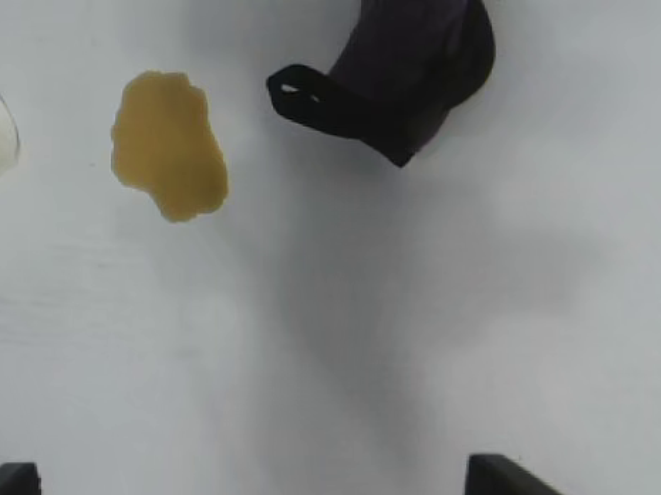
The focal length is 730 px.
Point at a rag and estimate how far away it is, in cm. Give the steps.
Pixel: (398, 64)
Endpoints: (355, 28), (438, 128)
Span in the image = √((438 − 355)² + (128 − 28)²) = 130 px
Physical span ≈ 4.4 cm
Depth = focal length × physical span ÷ span in the image = 730 × 4.4 ÷ 130 = 24.7 cm
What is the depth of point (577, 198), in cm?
25.6
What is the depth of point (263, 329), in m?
0.330
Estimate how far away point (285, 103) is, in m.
0.251
